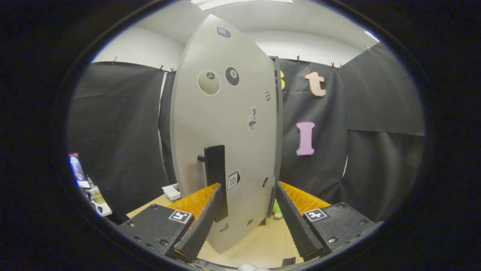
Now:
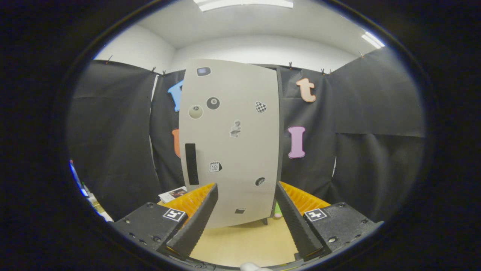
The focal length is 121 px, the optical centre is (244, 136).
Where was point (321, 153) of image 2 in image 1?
[332, 151]
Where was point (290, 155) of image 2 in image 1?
[298, 152]
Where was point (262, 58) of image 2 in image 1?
[269, 53]
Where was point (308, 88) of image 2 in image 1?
[318, 82]
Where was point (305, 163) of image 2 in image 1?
[314, 162]
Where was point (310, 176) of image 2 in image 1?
[319, 175]
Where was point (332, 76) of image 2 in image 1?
[342, 70]
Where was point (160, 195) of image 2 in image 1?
[164, 188]
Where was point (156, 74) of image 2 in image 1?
[164, 72]
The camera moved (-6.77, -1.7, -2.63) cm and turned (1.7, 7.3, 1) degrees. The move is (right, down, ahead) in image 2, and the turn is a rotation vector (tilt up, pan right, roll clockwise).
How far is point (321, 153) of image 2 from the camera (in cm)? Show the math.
Match in image 1: (332, 151)
Lens distortion: too large to triangulate
Depth ≈ 92.4 cm
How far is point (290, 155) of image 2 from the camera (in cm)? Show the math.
Match in image 1: (298, 152)
Lens distortion: too large to triangulate
Depth ≈ 95.6 cm
